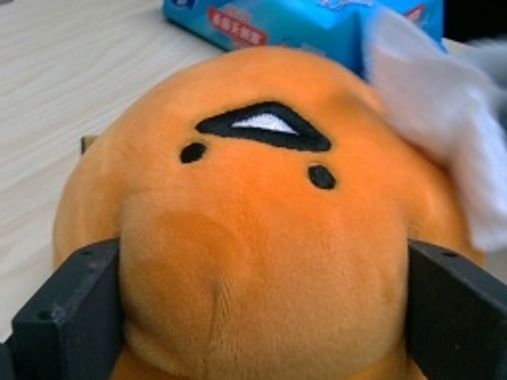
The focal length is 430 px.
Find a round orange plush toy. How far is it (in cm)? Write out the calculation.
Location: (259, 190)
Edge pixels: (126, 317), (456, 195)
Apparent span = √((456 − 126)² + (317 − 195)²) = 352 px
Real span ≈ 7.3 cm
Depth = focal length × real span ÷ apparent span = 430 × 7.3 ÷ 352 = 8.9 cm
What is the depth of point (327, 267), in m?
0.078
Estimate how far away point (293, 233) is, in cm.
7.9
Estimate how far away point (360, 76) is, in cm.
27.1
